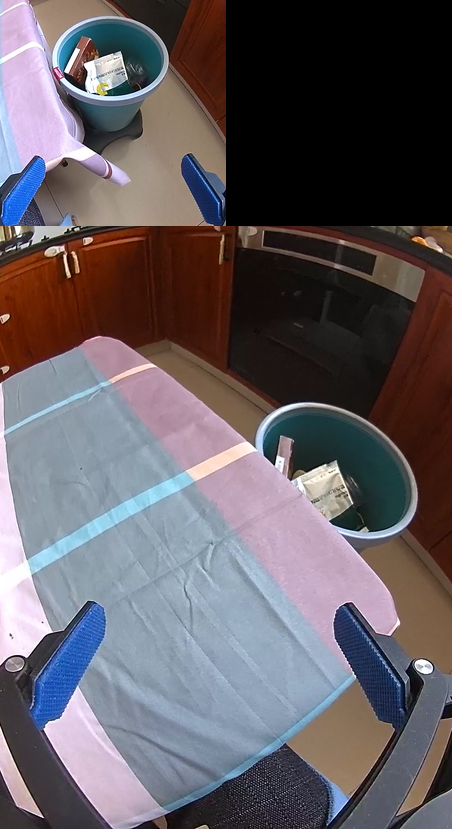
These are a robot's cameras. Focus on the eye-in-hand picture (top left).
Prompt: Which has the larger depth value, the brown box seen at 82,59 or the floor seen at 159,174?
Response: Between the brown box seen at 82,59 and the floor seen at 159,174, the more distant from the lens is the floor.

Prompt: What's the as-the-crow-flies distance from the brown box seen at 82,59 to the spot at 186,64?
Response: The distance of the brown box seen at 82,59 from the spot at 186,64 is about 49.3 centimetres.

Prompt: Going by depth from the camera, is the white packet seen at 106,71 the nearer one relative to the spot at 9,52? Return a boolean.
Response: False

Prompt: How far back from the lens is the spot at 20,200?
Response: The z-distance from the camera to the spot at 20,200 is 7.0 centimetres.

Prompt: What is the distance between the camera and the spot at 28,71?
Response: From where the picture was taken, the spot at 28,71 is about 22.2 centimetres away.

